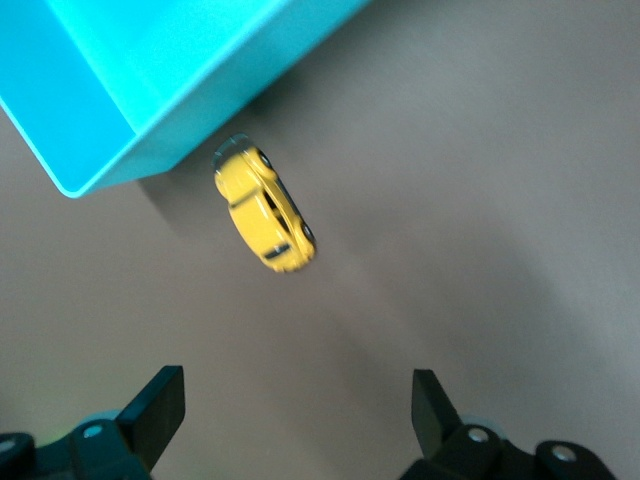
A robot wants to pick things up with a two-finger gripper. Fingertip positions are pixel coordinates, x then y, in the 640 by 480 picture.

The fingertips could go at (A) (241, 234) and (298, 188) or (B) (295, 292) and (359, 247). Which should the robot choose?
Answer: A

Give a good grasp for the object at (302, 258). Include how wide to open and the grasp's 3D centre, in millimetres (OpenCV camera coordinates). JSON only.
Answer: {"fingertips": [[235, 237], [301, 179]], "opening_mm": 82, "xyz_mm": [-48, -30, 333]}

